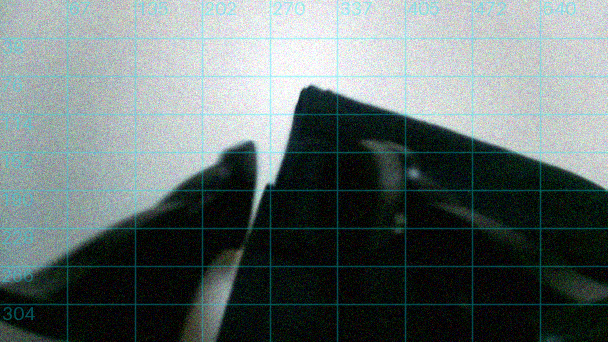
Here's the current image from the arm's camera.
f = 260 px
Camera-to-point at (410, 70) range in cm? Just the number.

17

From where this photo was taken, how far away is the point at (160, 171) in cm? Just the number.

15

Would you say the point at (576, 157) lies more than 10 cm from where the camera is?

yes

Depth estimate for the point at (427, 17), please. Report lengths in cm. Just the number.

18

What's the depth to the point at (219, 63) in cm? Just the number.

15

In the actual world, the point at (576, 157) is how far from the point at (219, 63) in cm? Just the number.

25

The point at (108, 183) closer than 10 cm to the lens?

no

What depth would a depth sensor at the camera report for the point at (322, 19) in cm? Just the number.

16

